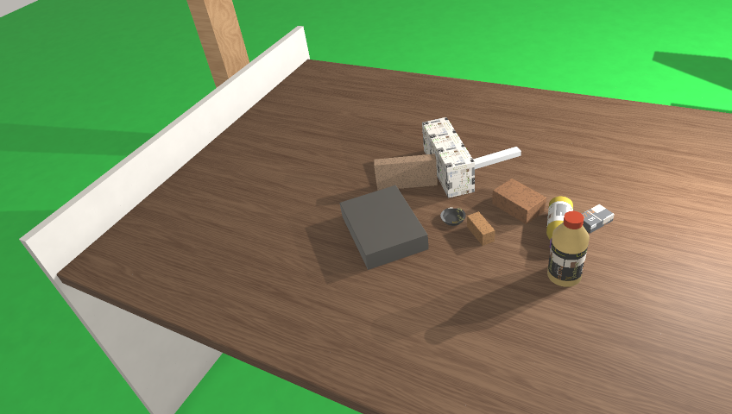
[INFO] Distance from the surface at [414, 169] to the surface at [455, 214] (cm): 13.4 centimeters
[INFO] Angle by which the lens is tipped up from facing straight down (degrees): 49 degrees
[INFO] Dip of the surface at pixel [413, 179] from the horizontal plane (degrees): 90 degrees
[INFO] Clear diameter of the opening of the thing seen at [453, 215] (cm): 4.1 centimeters
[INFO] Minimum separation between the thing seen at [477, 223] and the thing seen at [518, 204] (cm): 6.0 centimeters
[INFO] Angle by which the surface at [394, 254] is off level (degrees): 90 degrees
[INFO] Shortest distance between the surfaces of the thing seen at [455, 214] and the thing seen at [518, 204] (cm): 6.7 centimeters
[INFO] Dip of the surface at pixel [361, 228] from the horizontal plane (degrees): 0 degrees
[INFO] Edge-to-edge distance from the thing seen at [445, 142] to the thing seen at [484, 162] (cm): 0.6 centimeters
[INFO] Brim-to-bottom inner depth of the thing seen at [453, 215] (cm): 0.8 centimeters
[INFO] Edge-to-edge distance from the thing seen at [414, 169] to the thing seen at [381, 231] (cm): 3.6 centimeters
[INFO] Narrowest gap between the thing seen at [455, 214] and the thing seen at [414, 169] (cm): 9.0 centimeters
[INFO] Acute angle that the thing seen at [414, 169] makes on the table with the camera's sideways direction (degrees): 1 degree
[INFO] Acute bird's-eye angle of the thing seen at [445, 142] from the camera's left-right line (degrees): 78 degrees
